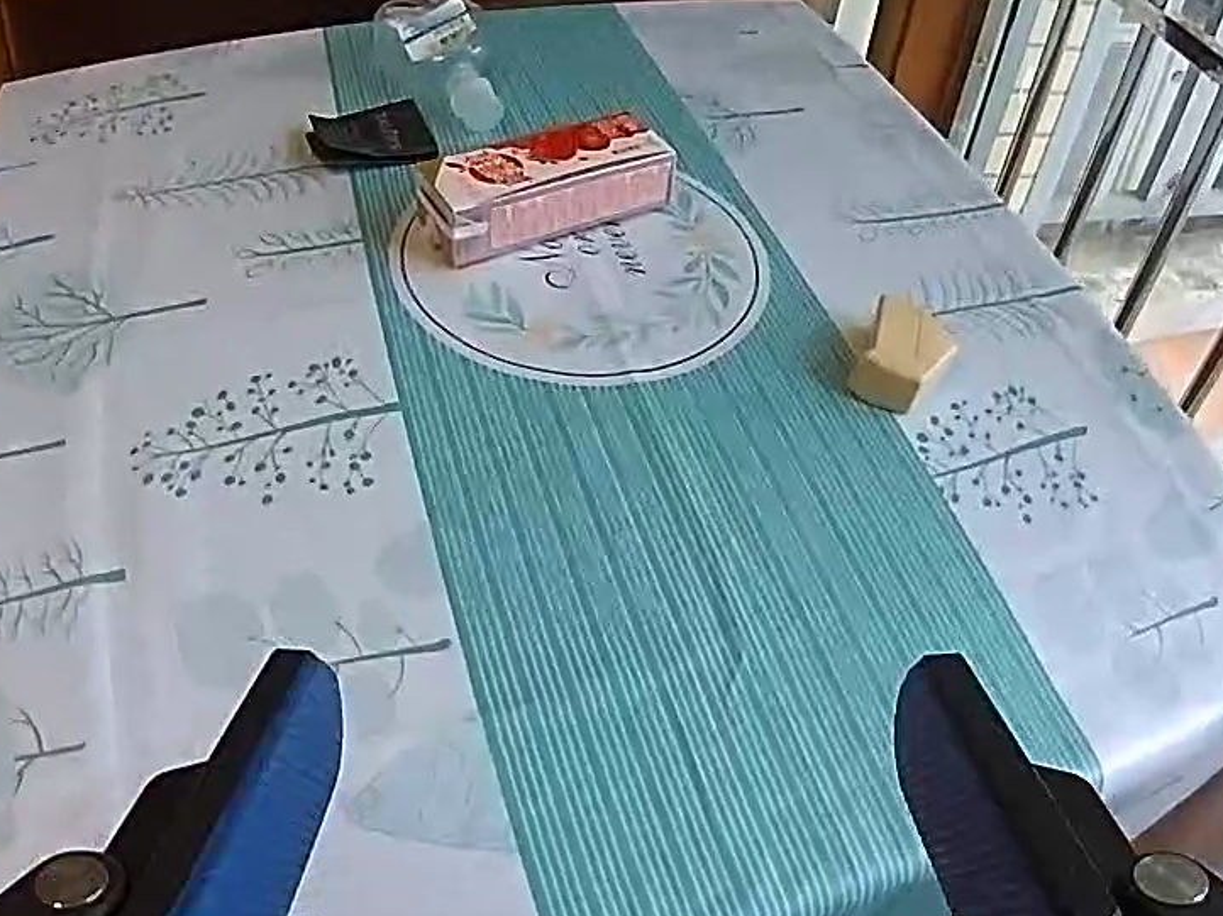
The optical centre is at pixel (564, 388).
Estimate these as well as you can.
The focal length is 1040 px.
Find the dark wrapper in the camera frame (x right, y down, z forward) and report its coordinates in inches. -> -5.3, -6.7, 23.8
